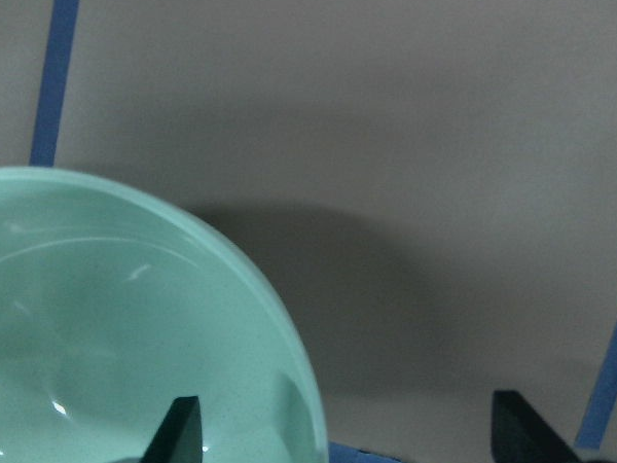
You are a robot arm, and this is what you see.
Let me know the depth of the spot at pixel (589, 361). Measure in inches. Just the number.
7.4
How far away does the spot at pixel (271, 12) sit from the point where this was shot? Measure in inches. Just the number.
6.9
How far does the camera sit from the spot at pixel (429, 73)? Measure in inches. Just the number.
6.8
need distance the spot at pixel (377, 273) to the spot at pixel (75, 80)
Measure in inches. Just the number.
5.4
